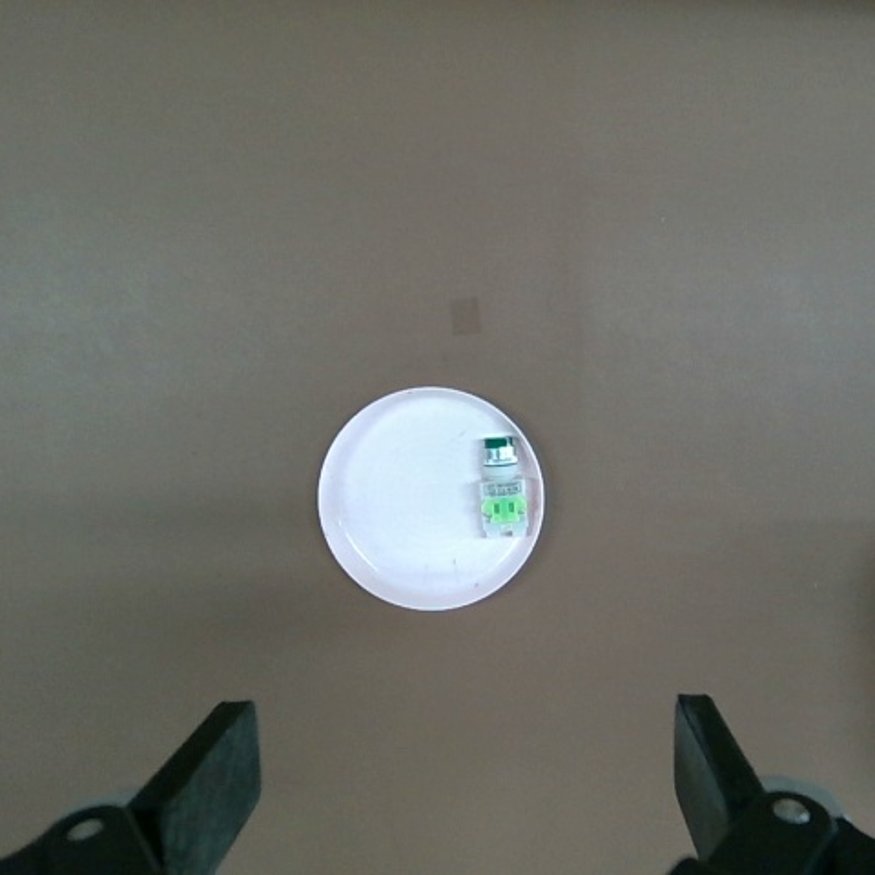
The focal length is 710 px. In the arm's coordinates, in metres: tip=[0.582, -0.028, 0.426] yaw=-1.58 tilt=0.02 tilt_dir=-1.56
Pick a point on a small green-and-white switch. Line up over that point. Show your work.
Small green-and-white switch: pixel (502, 494)
Spot straight below the gripper: (493, 478)
Gap right in the picture ≈ 0.006 m
Gap up in the picture ≈ -0.013 m
Picture right, in the arm's axes = (cos(yaw), sin(yaw)) = (cos(-1.58), sin(-1.58)) = (-0.009, -1.000)
Picture up, in the arm's axes = (-sin(yaw), cos(yaw)) = (1.000, -0.009)
Move = gap right × picture right + gap up × picture up = 0.006 × (-0.009, -1.000) + (-0.013) × (1.000, -0.009) = (-0.013, -0.006) m
Target = tip + move = (0.582, -0.028) + (-0.013, -0.006) = (0.569, -0.034) m
Distance to move = √((-0.013)² + (-0.006)²) = 0.014 m
Already lined up (within 0.02 m)? 0.014 < 0.02, so yes
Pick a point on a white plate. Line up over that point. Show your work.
White plate: pixel (403, 529)
Spot straight below the gripper: (493, 478)
Gap right in the picture ≈ -0.077 m
Gap up in the picture ≈ -0.044 m
Picture right, in the arm's axes = (cos(yaw), sin(yaw)) = (cos(-1.58), sin(-1.58)) = (-0.009, -1.000)
Picture up, in the arm's axes = (-sin(yaw), cos(yaw)) = (1.000, -0.009)
Move = gap right × picture right + gap up × picture up = -0.077 × (-0.009, -1.000) + (-0.044) × (1.000, -0.009) = (-0.043, 0.077) m
Target = tip + move = (0.582, -0.028) + (-0.043, 0.077) = (0.539, 0.049) m
Distance to move = √((-0.043)² + 0.077²) = 0.088 m
Already lined up (within 0.02 m)? 0.088 ≥ 0.02, so no
